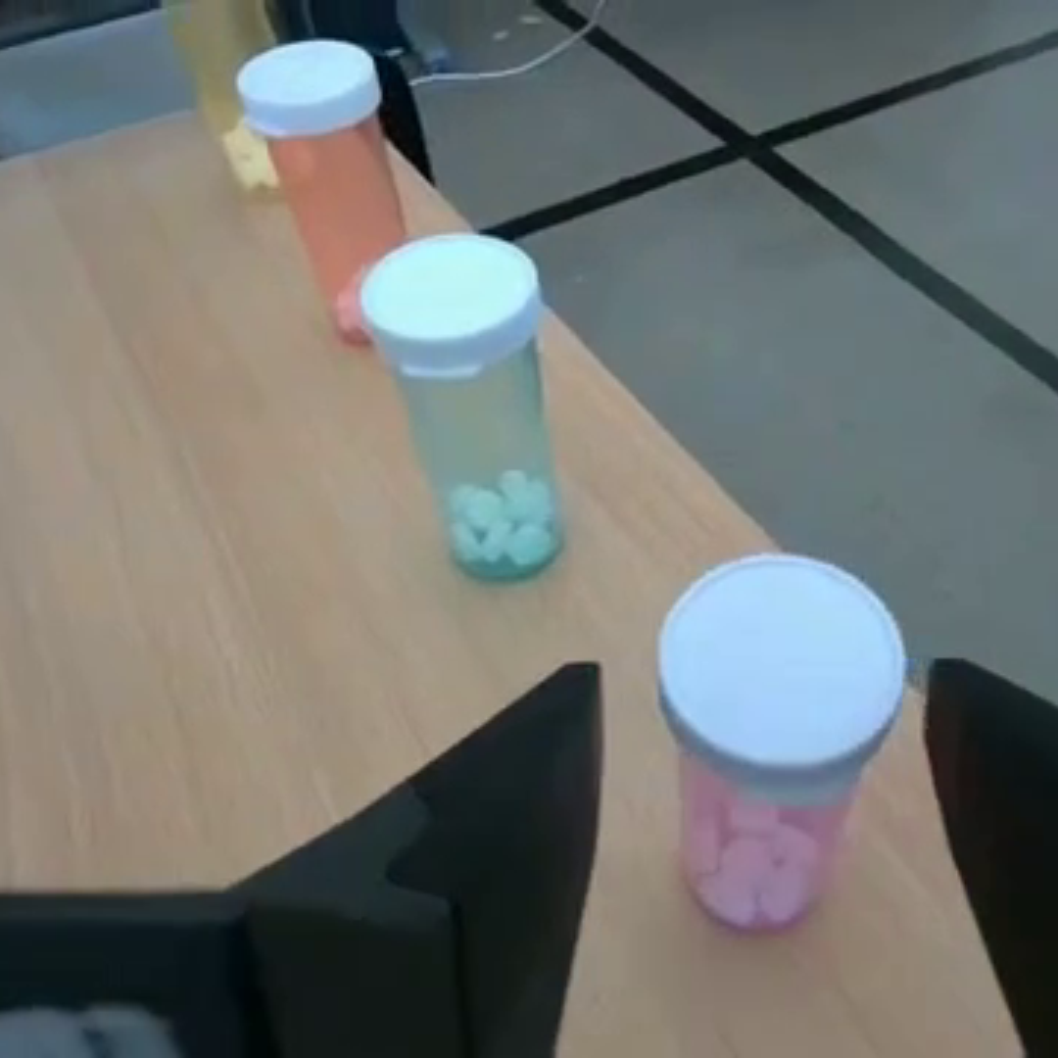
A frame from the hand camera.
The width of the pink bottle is 21 mm.
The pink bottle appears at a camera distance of 95 mm.
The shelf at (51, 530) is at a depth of 195 mm.
